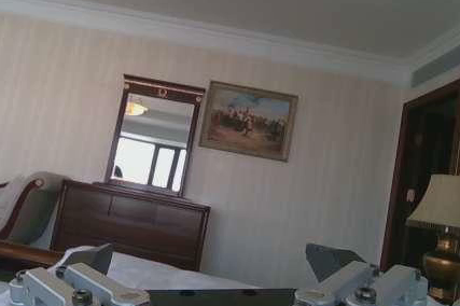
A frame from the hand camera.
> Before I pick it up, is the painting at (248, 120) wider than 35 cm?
yes
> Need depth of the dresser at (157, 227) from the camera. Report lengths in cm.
Maybe 321.1 cm.
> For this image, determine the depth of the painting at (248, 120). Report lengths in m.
Roughly 3.764 m from the viewpoint.
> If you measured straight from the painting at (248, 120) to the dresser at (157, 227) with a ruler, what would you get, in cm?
approx 127.5 cm
